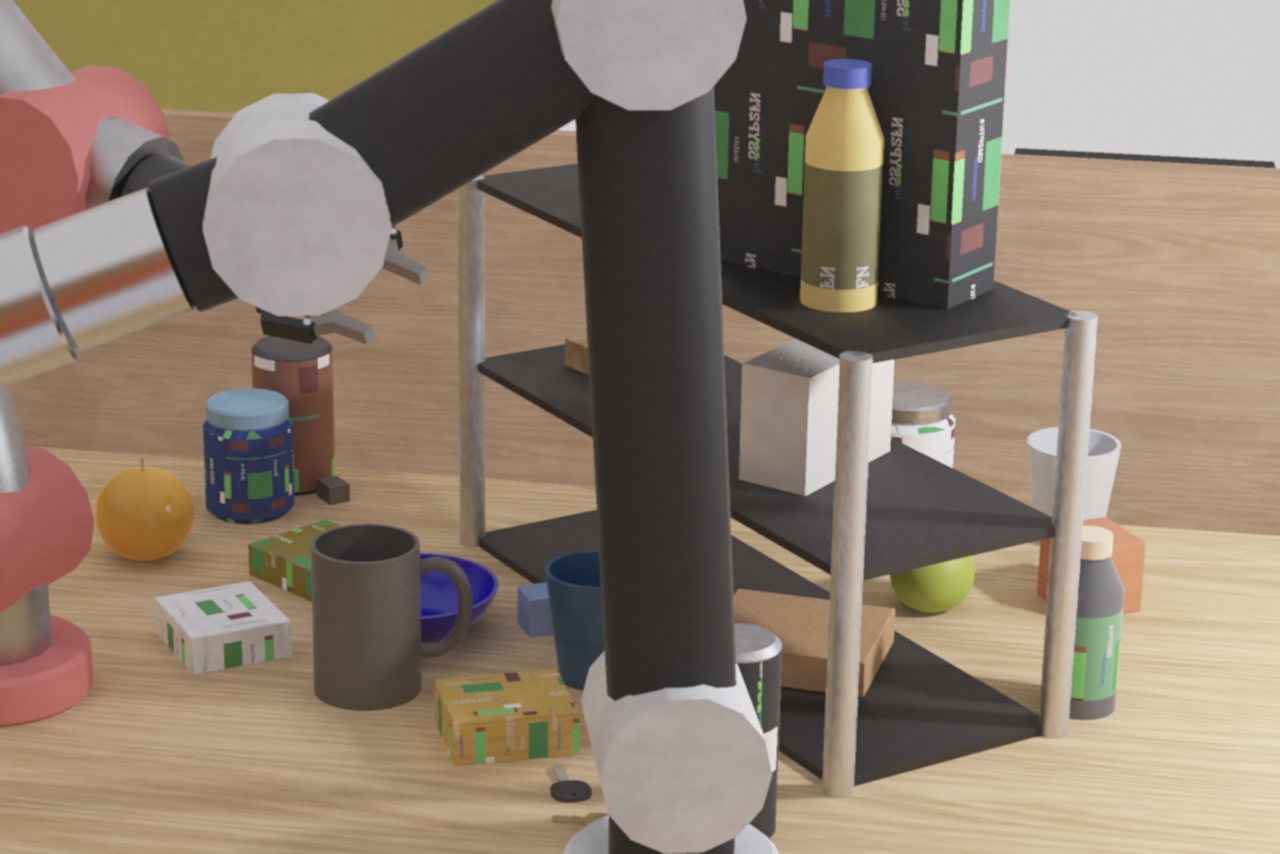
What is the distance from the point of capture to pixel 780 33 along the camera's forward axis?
73.99 inches

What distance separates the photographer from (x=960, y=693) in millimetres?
1991

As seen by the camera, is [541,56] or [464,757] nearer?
[541,56]

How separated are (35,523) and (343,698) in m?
0.239

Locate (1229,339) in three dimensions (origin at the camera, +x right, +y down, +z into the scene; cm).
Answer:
(52.1, -7.7, 253.7)

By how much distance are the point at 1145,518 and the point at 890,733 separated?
74.5 centimetres

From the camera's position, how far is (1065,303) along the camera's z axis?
2.551m

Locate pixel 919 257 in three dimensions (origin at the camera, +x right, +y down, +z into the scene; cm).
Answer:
(18.1, -11.0, 186.0)

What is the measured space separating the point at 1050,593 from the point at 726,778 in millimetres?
368

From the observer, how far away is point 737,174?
1.930 m

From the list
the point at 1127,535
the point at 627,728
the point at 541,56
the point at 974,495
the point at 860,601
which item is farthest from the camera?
the point at 1127,535

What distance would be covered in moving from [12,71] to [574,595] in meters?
0.513

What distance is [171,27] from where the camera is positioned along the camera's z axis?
6.627 meters

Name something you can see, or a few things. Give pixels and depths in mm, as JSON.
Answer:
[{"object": "mug", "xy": [374, 615], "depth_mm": 1943}, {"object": "box", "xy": [506, 717], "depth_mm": 1884}]

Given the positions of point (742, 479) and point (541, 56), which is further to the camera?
point (742, 479)

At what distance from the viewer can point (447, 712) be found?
1.895 meters

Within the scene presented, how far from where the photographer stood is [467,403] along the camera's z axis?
221.4 cm

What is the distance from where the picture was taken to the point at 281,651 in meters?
2.043
